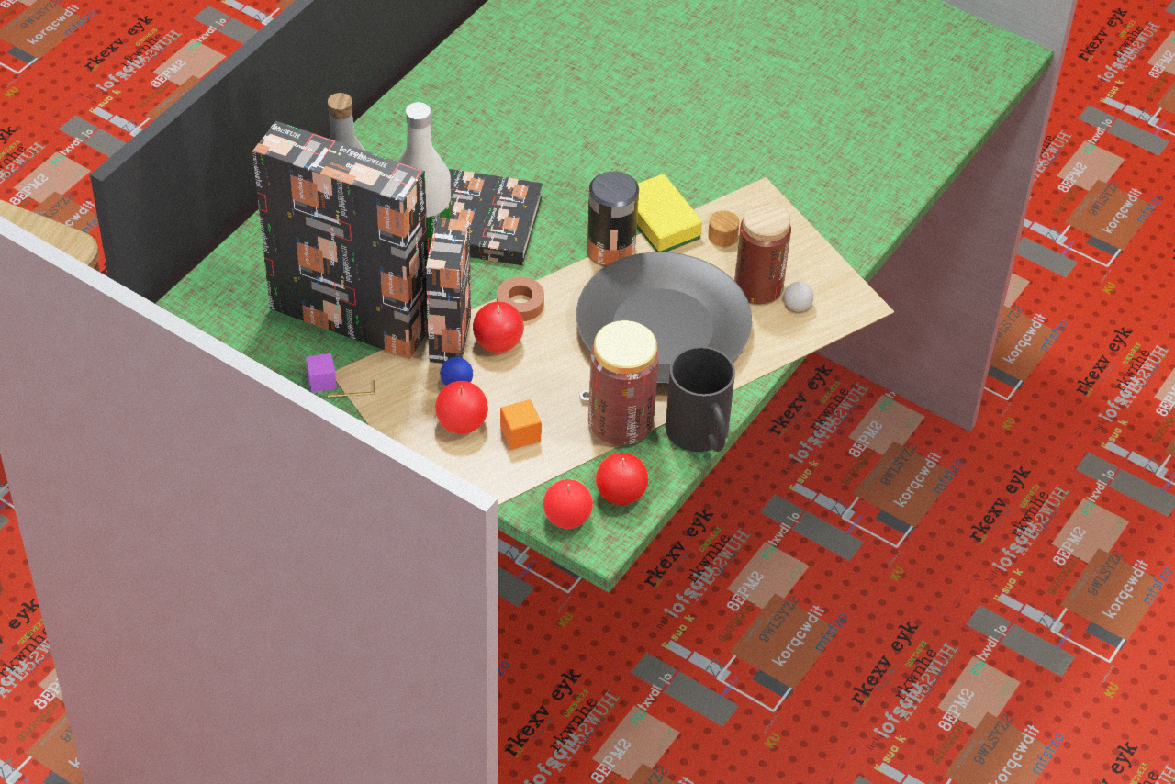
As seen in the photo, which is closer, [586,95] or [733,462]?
[586,95]

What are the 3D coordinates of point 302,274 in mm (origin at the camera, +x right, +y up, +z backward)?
(-365, 151, -3071)

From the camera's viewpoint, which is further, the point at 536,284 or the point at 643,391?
the point at 536,284

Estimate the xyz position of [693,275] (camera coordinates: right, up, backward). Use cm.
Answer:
(14.1, 15.5, -319.8)

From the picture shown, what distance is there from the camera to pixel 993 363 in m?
4.305

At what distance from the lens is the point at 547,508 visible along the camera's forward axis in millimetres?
2914

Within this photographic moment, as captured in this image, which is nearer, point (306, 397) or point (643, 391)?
point (306, 397)

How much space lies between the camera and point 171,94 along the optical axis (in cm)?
469.4

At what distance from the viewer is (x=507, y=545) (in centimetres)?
401.4

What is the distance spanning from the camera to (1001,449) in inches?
164.46

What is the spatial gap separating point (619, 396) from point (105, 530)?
2.180 feet

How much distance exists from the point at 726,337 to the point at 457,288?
0.376m

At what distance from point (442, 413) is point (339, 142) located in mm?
359

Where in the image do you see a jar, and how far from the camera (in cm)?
(622, 383), 292.6 cm

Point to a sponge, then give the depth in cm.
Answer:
(665,216), 323.9 cm

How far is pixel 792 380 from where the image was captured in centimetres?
426.5

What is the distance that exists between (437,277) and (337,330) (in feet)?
0.696

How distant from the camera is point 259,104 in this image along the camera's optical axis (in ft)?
10.494

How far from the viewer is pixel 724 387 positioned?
2.948 metres
